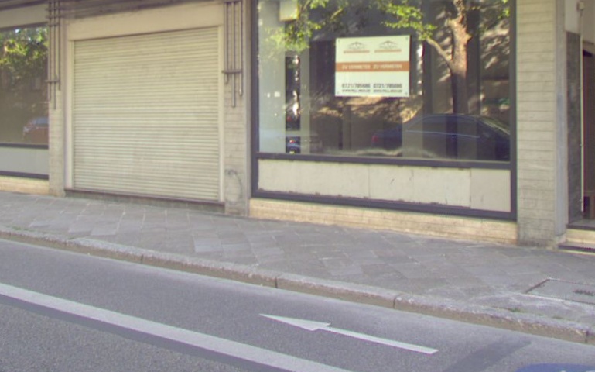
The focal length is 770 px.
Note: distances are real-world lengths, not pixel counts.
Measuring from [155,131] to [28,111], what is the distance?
1118cm

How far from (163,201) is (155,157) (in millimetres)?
681

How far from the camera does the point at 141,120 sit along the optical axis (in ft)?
38.2

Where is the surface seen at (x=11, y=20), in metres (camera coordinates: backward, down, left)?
(-13.44, -2.91, 5.21)

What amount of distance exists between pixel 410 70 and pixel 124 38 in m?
4.93

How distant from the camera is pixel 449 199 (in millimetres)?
8901

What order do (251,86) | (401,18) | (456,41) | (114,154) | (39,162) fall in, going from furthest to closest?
(456,41), (401,18), (39,162), (114,154), (251,86)

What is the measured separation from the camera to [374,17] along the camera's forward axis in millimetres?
15865

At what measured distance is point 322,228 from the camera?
31.9ft

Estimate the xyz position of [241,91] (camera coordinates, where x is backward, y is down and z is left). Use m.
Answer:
(-10.30, -1.23, 0.75)

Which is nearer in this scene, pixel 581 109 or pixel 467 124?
pixel 581 109

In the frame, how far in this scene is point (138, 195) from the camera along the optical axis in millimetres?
11767

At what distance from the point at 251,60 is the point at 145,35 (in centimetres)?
213

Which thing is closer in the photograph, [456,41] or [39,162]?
[39,162]

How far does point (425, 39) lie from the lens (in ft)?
47.7

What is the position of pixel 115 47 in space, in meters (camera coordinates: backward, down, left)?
(-11.88, -2.11, 2.88)

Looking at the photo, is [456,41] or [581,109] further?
[456,41]

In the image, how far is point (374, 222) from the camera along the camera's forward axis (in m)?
9.44

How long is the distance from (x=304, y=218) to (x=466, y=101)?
7853 millimetres

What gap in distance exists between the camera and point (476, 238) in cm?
872

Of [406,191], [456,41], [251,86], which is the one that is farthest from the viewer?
[456,41]

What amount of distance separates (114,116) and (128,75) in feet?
2.33

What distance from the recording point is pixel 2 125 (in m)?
20.6
